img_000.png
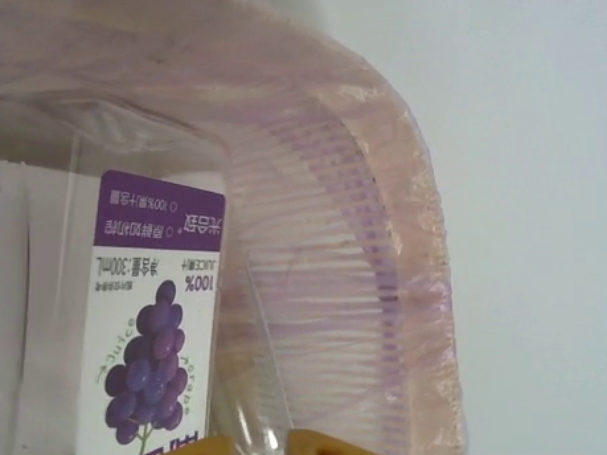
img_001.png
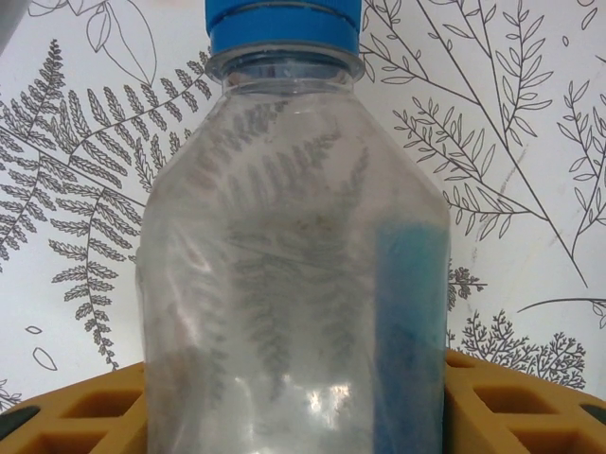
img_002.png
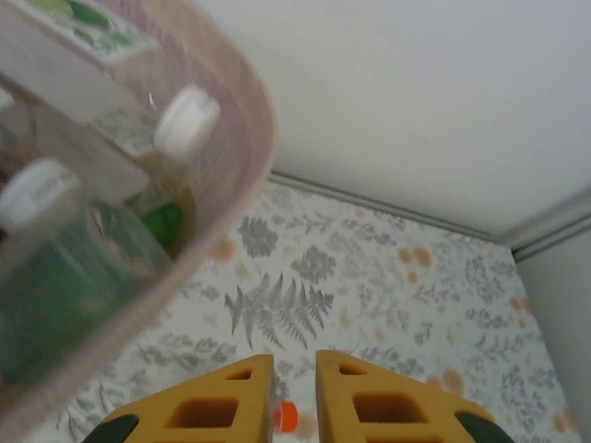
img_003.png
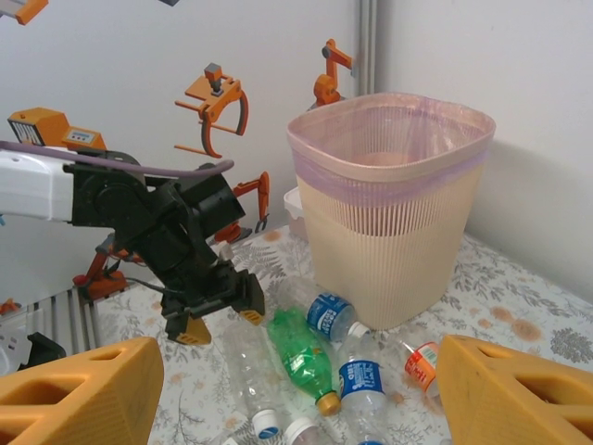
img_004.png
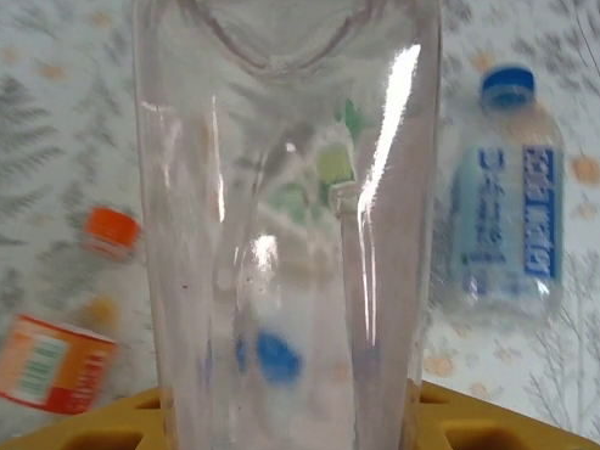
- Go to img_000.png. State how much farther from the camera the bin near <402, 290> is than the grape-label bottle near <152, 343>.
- My estimate is 8 centimeters.
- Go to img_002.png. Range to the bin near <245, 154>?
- Close to 21 centimeters.
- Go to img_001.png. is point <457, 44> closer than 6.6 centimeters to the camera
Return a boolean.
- False
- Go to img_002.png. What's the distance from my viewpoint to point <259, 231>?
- Maybe 54 centimeters.
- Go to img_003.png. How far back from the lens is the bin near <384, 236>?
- 47 centimeters, roughly.
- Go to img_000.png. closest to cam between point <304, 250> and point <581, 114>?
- Closer: point <304, 250>
